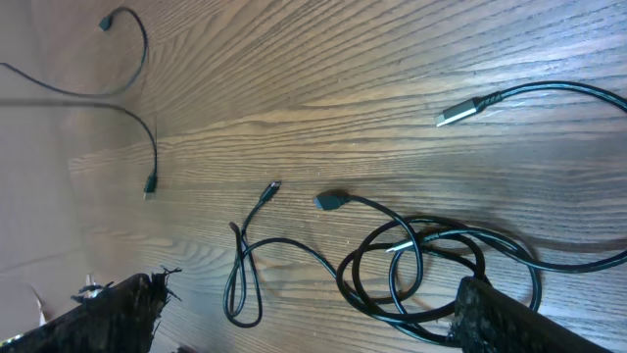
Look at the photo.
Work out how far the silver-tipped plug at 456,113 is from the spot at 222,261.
About 0.346 m

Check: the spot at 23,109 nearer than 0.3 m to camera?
No

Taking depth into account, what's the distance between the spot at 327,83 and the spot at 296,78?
About 0.036 m

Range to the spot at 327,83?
About 0.283 m

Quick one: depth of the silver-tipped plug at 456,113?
About 0.217 m

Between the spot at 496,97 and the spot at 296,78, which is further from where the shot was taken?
The spot at 296,78

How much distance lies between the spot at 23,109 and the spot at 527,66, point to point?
About 0.958 m

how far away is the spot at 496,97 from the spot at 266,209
About 0.247 m

